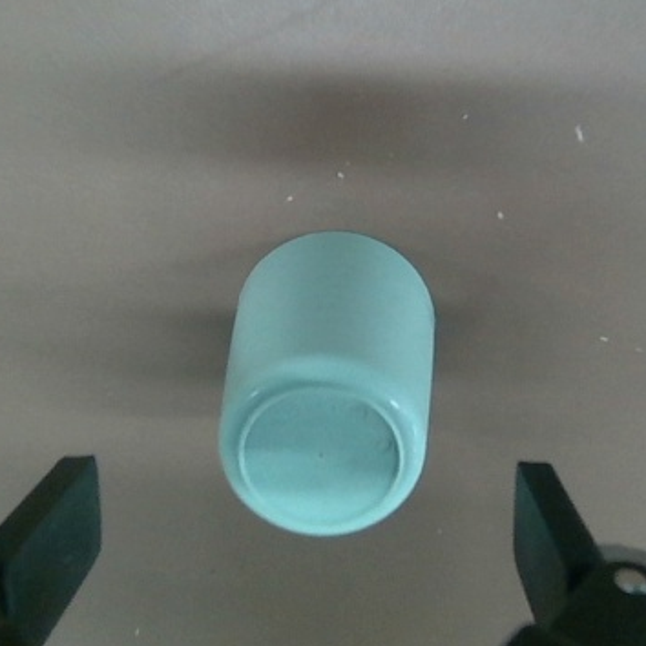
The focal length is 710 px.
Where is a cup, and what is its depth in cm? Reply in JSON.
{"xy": [329, 384], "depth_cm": 18.3}
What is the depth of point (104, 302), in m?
0.268
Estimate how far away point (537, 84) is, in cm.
24.3
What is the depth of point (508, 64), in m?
0.241
